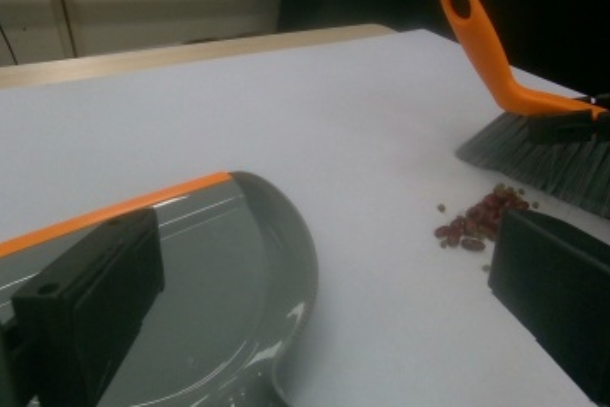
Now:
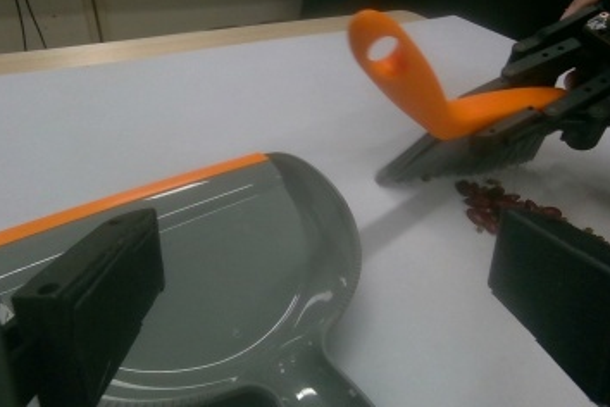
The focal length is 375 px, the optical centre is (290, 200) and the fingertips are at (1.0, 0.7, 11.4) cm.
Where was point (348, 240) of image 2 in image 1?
[308, 262]
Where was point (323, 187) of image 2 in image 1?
[284, 206]
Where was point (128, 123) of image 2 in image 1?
[93, 143]
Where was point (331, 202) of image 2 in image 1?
[293, 221]
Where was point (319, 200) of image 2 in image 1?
[283, 218]
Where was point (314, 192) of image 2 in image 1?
[277, 210]
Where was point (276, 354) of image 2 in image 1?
[227, 388]
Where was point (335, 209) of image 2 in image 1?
[297, 228]
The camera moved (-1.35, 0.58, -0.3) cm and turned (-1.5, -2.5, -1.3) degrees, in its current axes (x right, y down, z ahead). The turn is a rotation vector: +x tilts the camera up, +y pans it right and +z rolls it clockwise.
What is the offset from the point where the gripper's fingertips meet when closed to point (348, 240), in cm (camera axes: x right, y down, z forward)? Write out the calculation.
Same point in image 1: (308, 262)
Lens distortion: small
With the camera's turn undone = (308, 262) rotated by (1.5, 2.5, 1.3) degrees = (323, 253)
Parallax in x = 323 - 348 = -25 px
Pixels from centre = 323 - 290 = 33 px
Depth = (focal length * move right - pixels from centre * move ahead) / parallax = (375 * (-1.35) - 33 * (-0.3)) / (-25) = (-506.25 - (-9.9)) / (-25) = -496.35 / (-25) = 19.9 cm
Right of the camera = (x - centre x) * depth / focal length = (348 - 290) * 19.9 / 375 = 3.1 cm
Down from the camera = (y - centre y) * depth / focal length = (240 - 200) * 19.9 / 375 = 2.1 cm
From the fingertips = (right, down, depth) - fingertips = (3.1, 2.1, 19.9) - (1.0, 0.7, 11.4) = (2.1, 1.4, 8.5) cm
Is that point where the fingertips would close? no
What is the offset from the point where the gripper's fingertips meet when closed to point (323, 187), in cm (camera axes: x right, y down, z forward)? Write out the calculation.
Same point in image 1: (284, 206)
Lens distortion: small
With the camera's turn undone = (284, 206) rotated by (1.5, 2.5, 1.3) degrees = (300, 196)
Parallax in x = 300 - 323 = -23 px
Pixels from centre = 300 - 290 = 10 px
Depth = (focal length * move right - pixels from centre * move ahead) / parallax = (375 * (-1.35) - 10 * (-0.3)) / (-23) = (-506.25 - (-3)) / (-23) = -503.25 / (-23) = 21.9 cm
Right of the camera = (x - centre x) * depth / focal length = (323 - 290) * 21.9 / 375 = 1.9 cm
Down from the camera = (y - centre y) * depth / focal length = (187 - 200) * 21.9 / 375 = -0.8 cm
From the fingertips = (right, down, depth) - fingertips = (1.9, -0.8, 21.9) - (1.0, 0.7, 11.4) = (0.9, -1.5, 10.5) cm
Is that point where the fingertips would close? no
